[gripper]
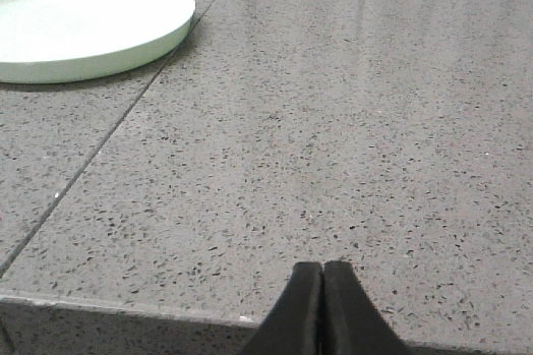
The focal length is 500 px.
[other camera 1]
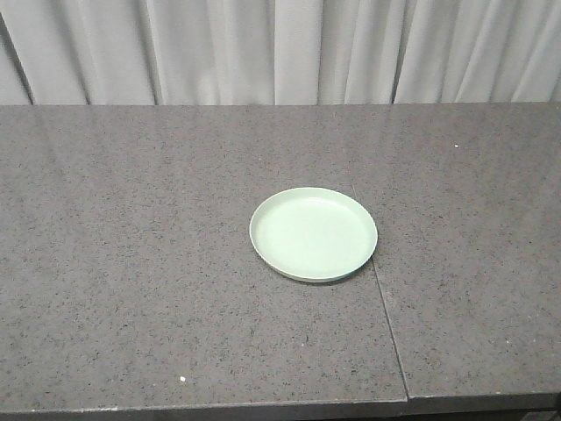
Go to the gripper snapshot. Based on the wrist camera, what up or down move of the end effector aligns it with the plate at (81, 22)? up by 3.7 centimetres
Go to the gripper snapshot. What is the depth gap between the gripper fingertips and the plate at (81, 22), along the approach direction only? around 31.1 centimetres
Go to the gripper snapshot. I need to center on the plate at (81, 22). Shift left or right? left
